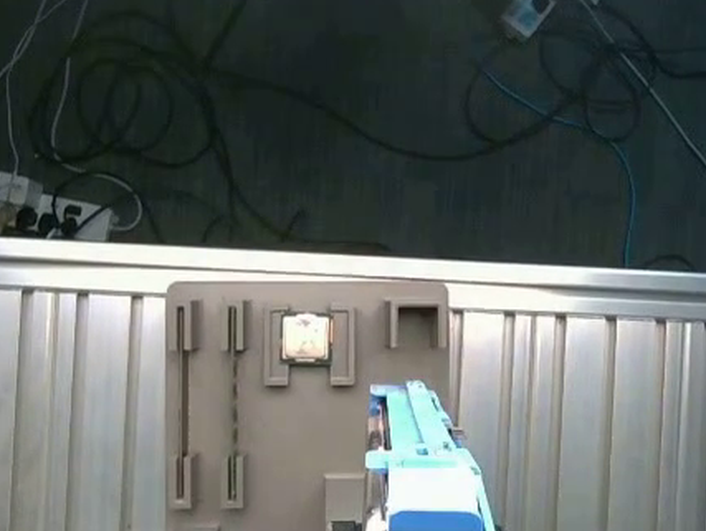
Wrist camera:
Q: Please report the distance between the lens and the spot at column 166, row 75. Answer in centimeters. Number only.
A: 135.9
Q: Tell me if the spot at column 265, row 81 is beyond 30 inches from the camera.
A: Yep.
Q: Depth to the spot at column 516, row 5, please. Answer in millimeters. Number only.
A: 1370
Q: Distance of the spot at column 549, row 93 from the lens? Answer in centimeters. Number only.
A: 136.2
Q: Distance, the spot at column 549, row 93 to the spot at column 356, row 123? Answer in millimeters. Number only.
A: 407
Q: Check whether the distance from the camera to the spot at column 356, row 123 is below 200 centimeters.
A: Yep.
